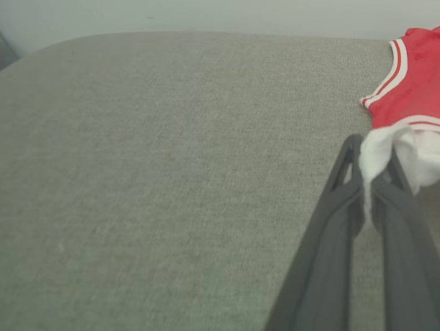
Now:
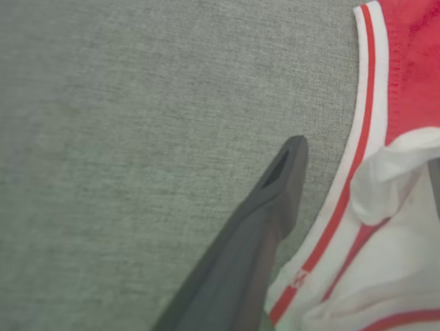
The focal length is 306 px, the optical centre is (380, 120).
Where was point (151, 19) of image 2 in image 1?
[237, 176]
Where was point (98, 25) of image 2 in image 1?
[203, 189]
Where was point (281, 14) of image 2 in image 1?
[326, 151]
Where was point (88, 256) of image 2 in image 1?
out of view
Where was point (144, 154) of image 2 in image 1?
[246, 283]
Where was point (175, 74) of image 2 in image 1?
[259, 216]
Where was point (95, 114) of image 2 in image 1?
[210, 257]
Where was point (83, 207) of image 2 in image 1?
out of view
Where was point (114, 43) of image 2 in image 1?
[215, 200]
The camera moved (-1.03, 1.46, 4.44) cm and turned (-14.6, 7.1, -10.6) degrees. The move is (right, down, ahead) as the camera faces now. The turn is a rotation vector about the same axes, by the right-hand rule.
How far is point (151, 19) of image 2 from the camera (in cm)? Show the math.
Same point in image 1: (237, 176)
Lens distortion: too large to triangulate
Depth by eye ≈ 13.5 cm
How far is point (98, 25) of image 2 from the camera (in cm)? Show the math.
Same point in image 1: (203, 189)
Lens distortion: too large to triangulate
Depth by eye ≈ 12.6 cm
